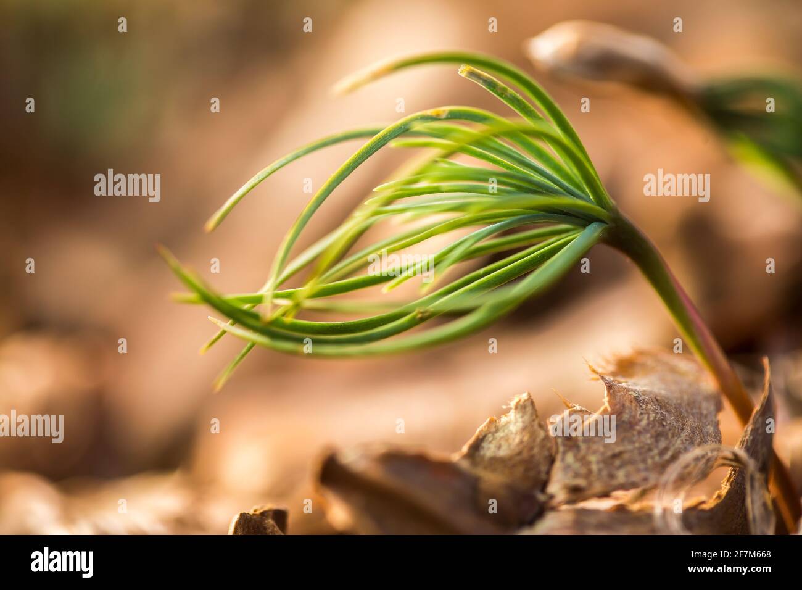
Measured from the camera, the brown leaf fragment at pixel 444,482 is 63 millimeters away.
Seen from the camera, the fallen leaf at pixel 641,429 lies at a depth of 69 millimeters.
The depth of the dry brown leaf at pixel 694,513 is 68 millimeters.
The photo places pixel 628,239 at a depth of 70 millimeters.
